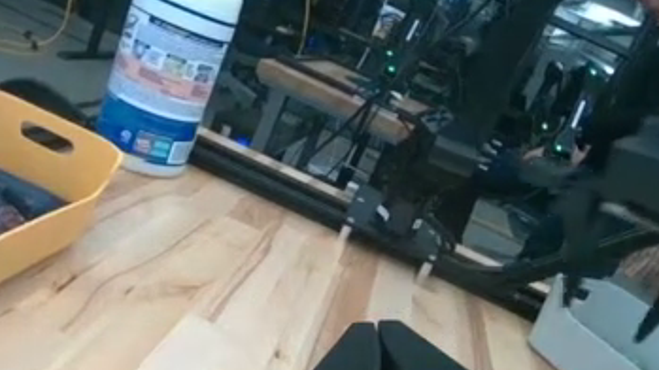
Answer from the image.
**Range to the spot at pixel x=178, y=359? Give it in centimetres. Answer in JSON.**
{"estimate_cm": 39.2}

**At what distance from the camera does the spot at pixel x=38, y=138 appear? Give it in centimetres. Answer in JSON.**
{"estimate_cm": 48.5}

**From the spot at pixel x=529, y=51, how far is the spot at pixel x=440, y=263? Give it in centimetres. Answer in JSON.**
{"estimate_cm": 26.5}

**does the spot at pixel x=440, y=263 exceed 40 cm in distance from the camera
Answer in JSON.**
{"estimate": true}

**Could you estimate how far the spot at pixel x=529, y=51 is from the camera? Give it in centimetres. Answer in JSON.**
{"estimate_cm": 66.6}

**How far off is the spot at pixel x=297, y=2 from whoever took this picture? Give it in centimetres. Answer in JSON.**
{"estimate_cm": 456.8}

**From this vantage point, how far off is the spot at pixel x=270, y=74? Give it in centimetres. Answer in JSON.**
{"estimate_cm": 210.6}

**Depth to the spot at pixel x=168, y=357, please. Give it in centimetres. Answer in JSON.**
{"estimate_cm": 39.0}

